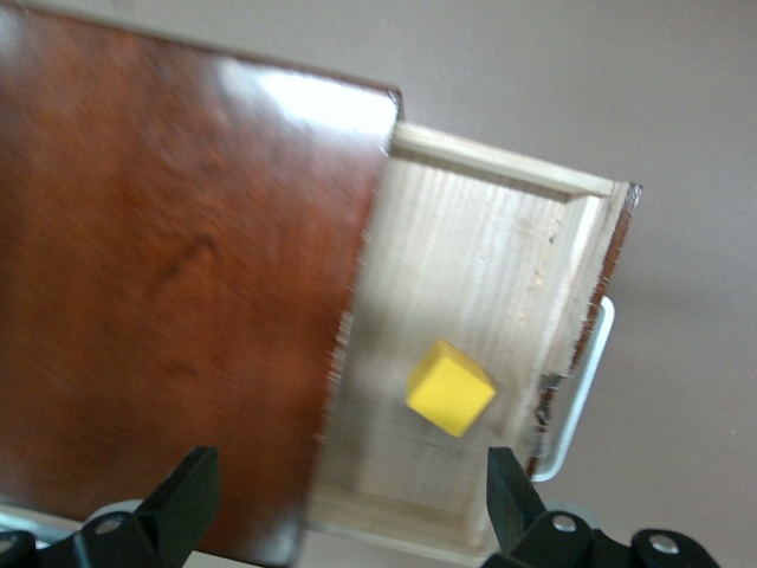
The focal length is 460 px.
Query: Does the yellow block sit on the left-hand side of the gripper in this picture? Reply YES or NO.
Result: NO.
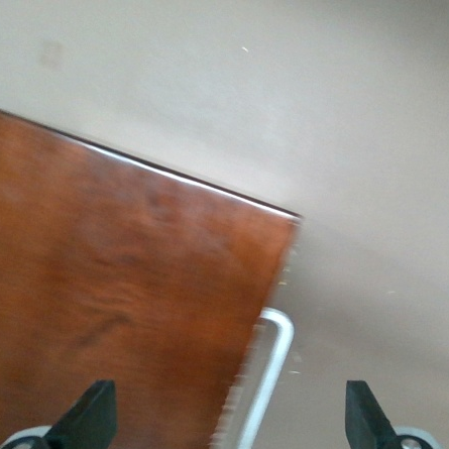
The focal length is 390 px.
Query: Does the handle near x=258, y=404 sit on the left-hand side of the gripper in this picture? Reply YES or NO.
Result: NO.
